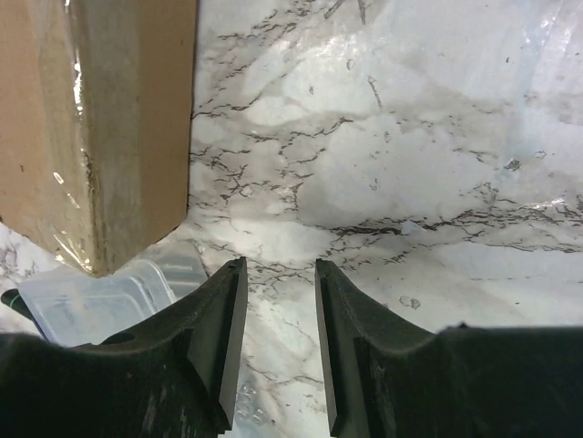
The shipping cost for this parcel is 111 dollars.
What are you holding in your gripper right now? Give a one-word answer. Nothing
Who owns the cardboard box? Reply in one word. Unknown
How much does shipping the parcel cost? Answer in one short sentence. Shipping the parcel costs 111 dollars.
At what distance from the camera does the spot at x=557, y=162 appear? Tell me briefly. From where the picture was taken, the spot at x=557, y=162 is about 120 mm away.
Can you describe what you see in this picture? Two black gripper fingers reach over a white marbled surface with dark veins, with a taped brown cardboard box and a clear plastic container on the left.
